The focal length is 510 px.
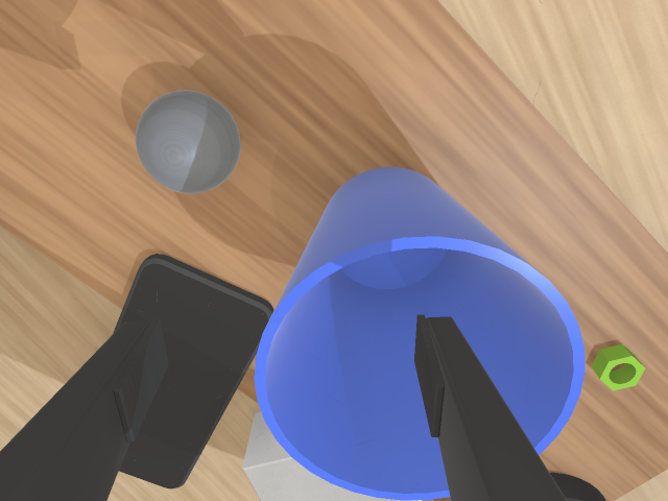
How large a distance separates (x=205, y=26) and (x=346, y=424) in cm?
15.9

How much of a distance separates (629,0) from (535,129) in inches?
2.24

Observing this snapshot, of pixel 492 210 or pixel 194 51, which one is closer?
pixel 194 51

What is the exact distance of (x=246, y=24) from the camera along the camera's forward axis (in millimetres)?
200

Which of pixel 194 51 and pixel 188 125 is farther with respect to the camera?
pixel 194 51

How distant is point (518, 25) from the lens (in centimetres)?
20.1

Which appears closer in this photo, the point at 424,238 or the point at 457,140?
the point at 424,238

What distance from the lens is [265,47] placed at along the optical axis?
204 mm

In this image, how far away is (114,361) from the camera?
0.089m

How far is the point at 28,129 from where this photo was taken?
0.220 metres

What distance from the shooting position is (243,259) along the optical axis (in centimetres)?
24.4

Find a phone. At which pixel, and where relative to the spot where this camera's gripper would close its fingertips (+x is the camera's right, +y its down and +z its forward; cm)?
(198, 359), offset (-5.9, 3.7, 15.3)

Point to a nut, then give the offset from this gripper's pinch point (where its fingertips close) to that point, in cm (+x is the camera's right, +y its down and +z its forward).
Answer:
(623, 373), offset (15.8, 4.4, 15.5)

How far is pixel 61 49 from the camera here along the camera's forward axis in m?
0.206

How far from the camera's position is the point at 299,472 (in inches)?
9.74

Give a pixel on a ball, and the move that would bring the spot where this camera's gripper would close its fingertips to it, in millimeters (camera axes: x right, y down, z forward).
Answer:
[188, 141], offset (-43, -57, 75)

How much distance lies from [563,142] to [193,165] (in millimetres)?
153

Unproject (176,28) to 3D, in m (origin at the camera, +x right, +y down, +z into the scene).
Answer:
(-0.062, -0.088, 0.201)

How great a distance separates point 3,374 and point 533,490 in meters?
0.302

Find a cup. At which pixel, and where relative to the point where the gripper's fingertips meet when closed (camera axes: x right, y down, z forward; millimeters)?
[366, 332], offset (23, 16, 109)

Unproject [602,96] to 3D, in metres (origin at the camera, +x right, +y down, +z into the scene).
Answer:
(0.111, -0.064, 0.211)
